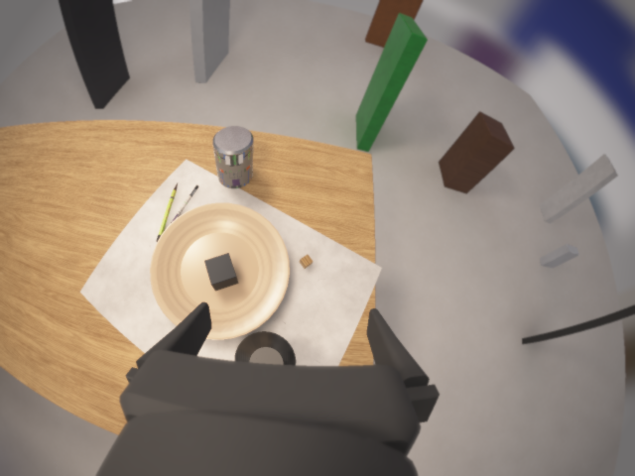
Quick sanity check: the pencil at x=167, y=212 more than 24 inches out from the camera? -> No
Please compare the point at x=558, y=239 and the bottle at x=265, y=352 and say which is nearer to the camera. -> bottle at x=265, y=352
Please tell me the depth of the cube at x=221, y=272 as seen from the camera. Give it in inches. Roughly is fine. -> 15
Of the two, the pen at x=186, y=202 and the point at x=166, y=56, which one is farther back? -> point at x=166, y=56
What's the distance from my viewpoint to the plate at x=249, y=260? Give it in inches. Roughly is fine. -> 18
